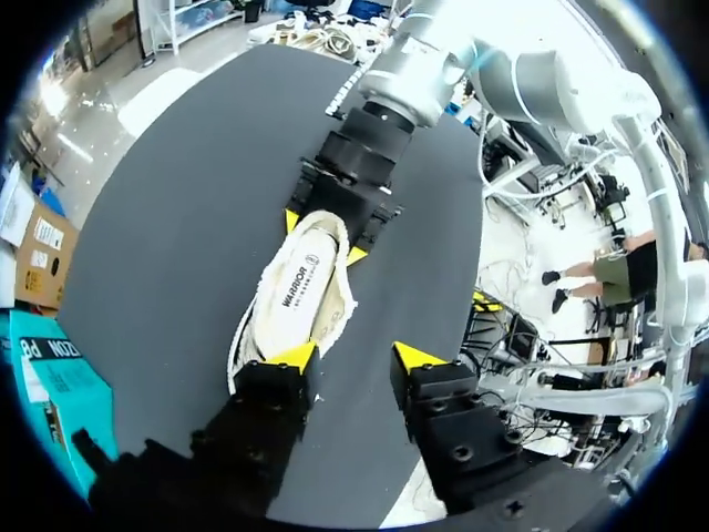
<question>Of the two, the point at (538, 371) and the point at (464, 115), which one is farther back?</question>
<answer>The point at (464, 115).</answer>
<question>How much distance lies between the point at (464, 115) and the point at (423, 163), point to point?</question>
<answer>~41.5 inches.</answer>
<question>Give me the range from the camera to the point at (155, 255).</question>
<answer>~9.4 inches.</answer>
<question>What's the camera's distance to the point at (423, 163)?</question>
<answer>~15.8 inches.</answer>
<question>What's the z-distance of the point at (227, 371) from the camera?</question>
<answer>~9.3 inches.</answer>
